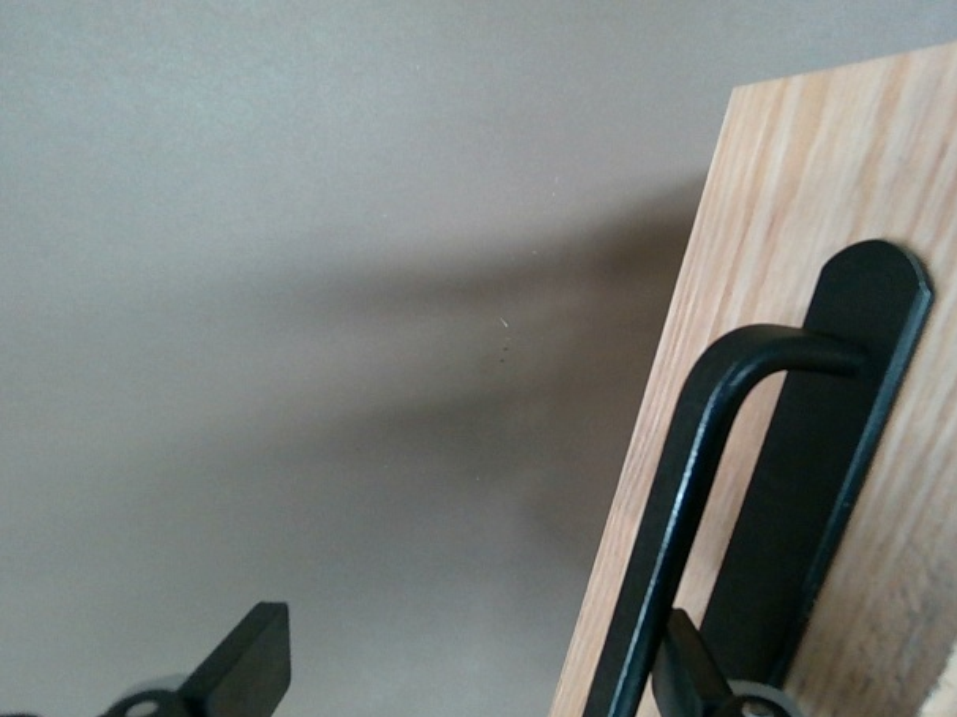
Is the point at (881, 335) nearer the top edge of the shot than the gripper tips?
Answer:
yes
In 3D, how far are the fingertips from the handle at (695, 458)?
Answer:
2.9 in
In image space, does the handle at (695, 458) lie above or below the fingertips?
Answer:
above
